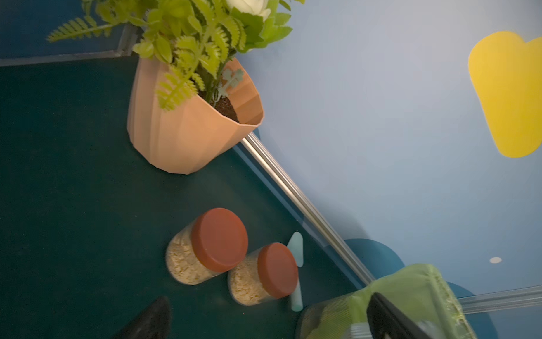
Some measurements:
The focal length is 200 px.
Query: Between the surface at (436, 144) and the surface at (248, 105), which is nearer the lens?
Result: surface at (248, 105)
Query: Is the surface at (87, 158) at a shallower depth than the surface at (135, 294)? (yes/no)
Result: no
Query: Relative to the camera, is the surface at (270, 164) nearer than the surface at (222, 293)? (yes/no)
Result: no
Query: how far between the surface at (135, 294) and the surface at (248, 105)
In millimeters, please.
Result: 325
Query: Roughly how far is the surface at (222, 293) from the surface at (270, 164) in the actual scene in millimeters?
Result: 299
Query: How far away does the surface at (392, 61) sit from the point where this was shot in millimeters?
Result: 380
